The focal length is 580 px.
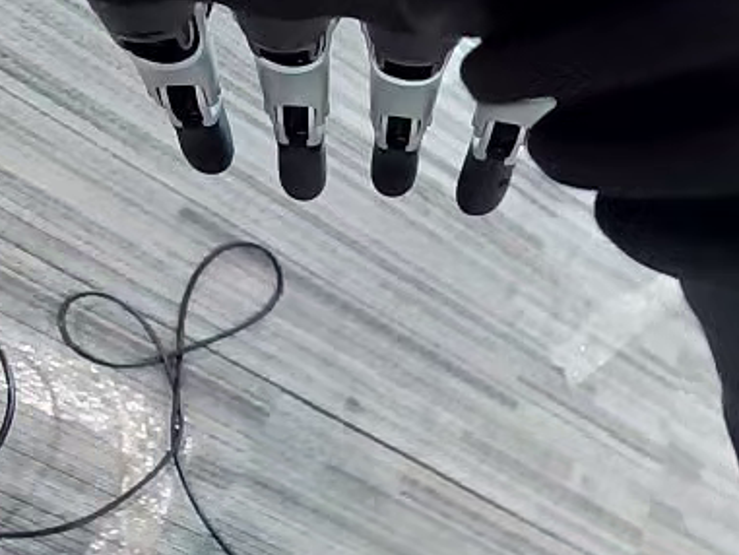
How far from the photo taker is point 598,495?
70.6cm

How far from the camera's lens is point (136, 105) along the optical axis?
687 mm

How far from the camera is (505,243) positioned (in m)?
0.763

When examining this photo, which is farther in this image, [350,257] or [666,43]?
[350,257]

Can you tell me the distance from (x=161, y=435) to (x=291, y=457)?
0.434 ft

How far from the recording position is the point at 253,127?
71.4 cm

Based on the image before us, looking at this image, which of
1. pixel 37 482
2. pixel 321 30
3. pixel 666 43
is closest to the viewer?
pixel 666 43

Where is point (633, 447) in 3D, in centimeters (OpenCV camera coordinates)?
(34.6, 22.3, 73.6)

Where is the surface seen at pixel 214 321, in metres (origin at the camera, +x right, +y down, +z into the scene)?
(-0.166, 0.048, 0.649)

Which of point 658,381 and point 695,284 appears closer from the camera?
point 695,284

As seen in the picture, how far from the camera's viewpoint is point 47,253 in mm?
622

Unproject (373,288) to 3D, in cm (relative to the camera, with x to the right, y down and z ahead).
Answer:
(0.6, 1.4, 70.2)

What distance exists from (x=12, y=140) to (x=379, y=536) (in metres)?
0.561

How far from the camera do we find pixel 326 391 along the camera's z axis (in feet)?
2.163

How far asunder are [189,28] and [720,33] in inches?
4.70

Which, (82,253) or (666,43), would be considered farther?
(82,253)

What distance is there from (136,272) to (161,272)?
0.024 metres

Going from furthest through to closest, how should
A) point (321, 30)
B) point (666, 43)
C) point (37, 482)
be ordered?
1. point (37, 482)
2. point (321, 30)
3. point (666, 43)

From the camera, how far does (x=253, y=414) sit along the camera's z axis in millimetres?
636

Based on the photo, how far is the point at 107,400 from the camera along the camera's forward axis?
61.1 cm

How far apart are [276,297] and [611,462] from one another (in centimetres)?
47.0

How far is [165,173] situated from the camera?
678mm

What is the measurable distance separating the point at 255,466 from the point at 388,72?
0.546 metres
